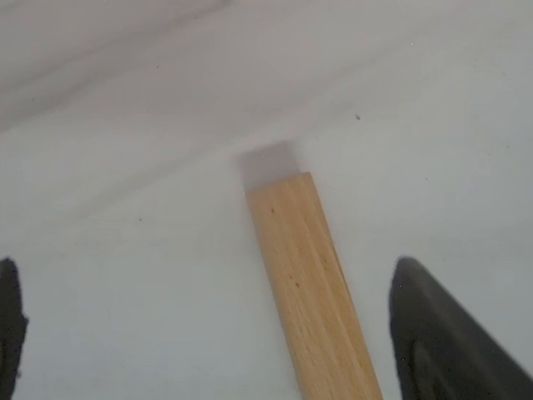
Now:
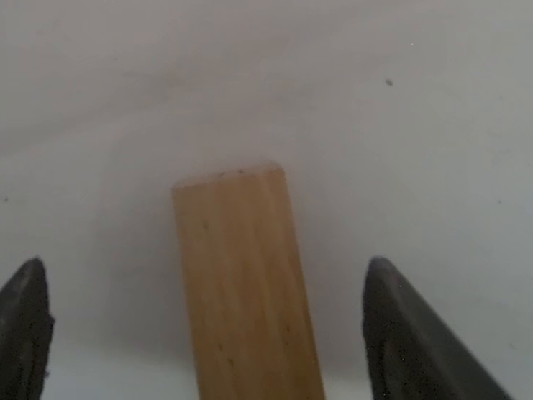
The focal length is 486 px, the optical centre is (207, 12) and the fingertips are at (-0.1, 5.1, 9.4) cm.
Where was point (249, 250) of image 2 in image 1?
[298, 220]
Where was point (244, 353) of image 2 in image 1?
[303, 278]
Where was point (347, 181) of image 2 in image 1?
[344, 177]
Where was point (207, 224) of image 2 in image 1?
[272, 209]
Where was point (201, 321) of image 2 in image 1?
[274, 265]
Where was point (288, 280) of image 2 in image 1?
[322, 234]
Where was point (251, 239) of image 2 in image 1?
[298, 214]
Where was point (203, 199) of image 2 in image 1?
[268, 195]
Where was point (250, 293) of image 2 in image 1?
[302, 244]
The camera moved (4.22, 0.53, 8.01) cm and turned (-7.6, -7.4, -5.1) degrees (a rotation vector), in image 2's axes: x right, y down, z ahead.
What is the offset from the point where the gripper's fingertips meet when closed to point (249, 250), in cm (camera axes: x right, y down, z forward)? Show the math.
Same point in image 1: (298, 220)
Lens distortion: small
With the camera's turn undone = (298, 220) rotated by (7.6, 7.4, 5.1) degrees = (343, 162)
Disparity in x = 343 - 249 = 94 px
Pixels from centre = 343 - 207 = 136 px
Depth = (focal length × move right - pixels from centre × move ahead) / disparity = (486 × 4.22 - 136 × 8.01) / 94 = (2050.92 - 1089.36) / 94 = 961.56 / 94 = 10.2 cm
Right of the camera ≈ 0.9 cm
Down from the camera ≈ 4.7 cm
Offset = (right, down, depth) - fingertips = (0.9, 4.7, 10.2) - (-0.1, 5.1, 9.4) = (1.0, -0.4, 0.8) cm
Between the fingers? maybe
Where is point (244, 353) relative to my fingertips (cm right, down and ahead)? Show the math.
Same point in image 1: (303, 278)
Lens distortion: small
With the camera's turn undone = (303, 278) rotated by (7.6, 7.4, 5.1) degrees = (341, 216)
Disparity in y = 216 - 353 = -137 px
Pixels from centre = 216 - 12 = 204 px
Depth = (focal length × move down - pixels from centre × move ahead) / disparity = (486 × 0.53 - 204 × 8.01) / (-137) = (257.58 - 1634.04) / (-137) = -1376.46 / (-137) = 10.0 cm
Right of the camera ≈ 0.8 cm
Down from the camera ≈ 6.6 cm
Offset = (right, down, depth) - fingertips = (0.8, 6.6, 10.0) - (-0.1, 5.1, 9.4) = (0.9, 1.5, 0.6) cm
Between the fingers? maybe
